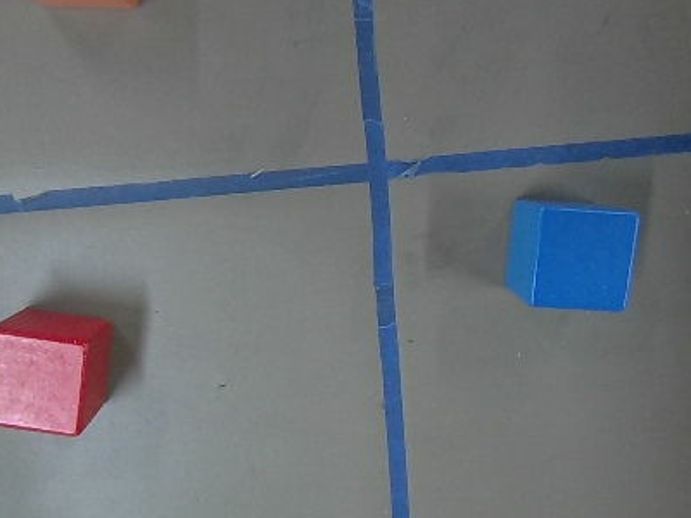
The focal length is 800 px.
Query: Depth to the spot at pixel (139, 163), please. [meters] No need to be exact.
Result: 0.42
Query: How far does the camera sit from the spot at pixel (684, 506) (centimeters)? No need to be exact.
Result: 46
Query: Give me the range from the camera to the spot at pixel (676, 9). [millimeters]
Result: 420
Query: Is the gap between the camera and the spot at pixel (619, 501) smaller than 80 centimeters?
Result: yes
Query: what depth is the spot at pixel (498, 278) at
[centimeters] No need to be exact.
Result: 44
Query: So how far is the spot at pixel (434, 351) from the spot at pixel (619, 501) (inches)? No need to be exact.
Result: 6
